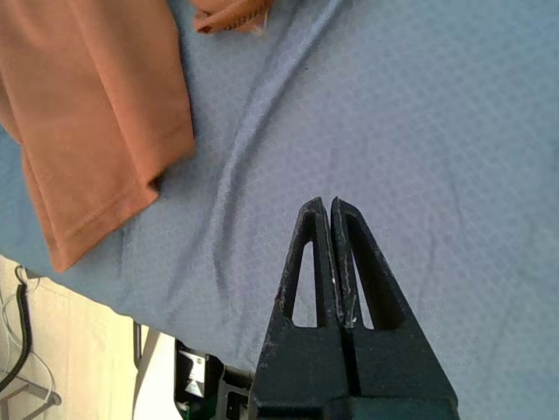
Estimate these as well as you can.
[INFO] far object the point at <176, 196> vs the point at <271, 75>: point at <176, 196>
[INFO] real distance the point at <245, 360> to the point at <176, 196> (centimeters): 15.4
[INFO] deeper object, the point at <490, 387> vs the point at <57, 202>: point at <57, 202>
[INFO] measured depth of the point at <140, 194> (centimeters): 30.5
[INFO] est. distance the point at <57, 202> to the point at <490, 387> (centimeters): 34.4
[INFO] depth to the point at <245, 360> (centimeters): 33.1
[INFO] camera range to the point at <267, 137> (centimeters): 26.7
